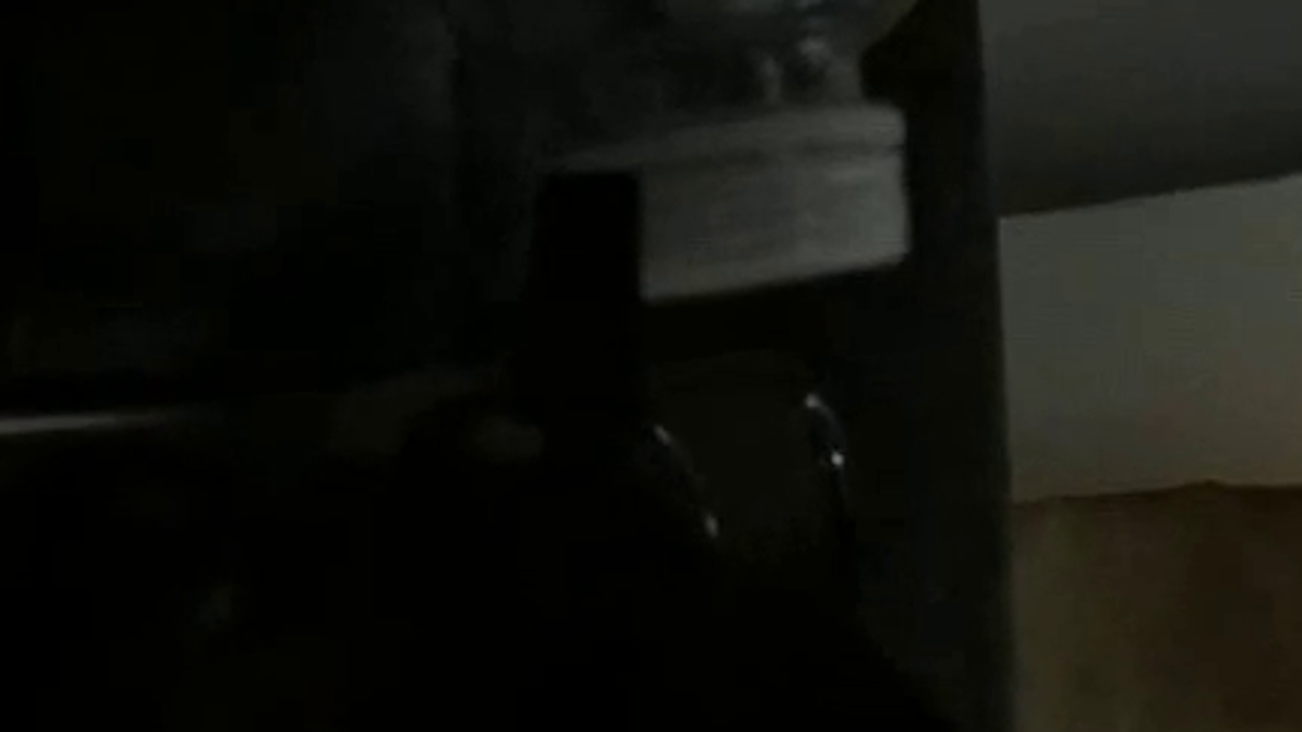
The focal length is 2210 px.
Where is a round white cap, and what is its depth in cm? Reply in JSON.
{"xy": [770, 182], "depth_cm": 16.8}
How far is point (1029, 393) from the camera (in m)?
0.75
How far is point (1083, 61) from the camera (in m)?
0.82
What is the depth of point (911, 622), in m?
0.34
